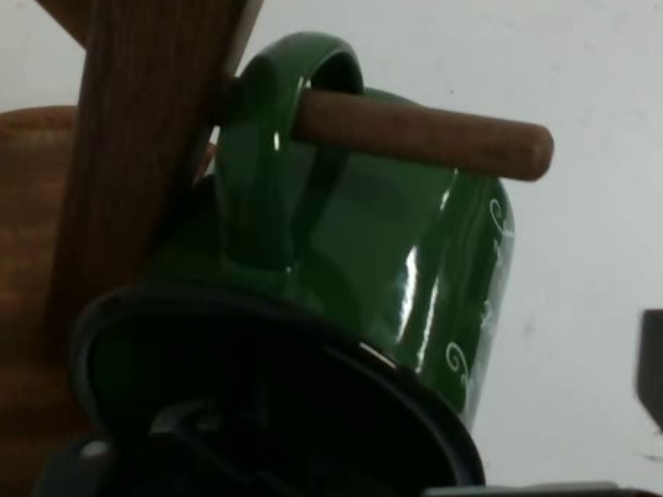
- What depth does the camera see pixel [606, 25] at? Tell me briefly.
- Maybe 43.9 cm.
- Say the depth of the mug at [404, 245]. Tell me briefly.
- About 16.8 cm.
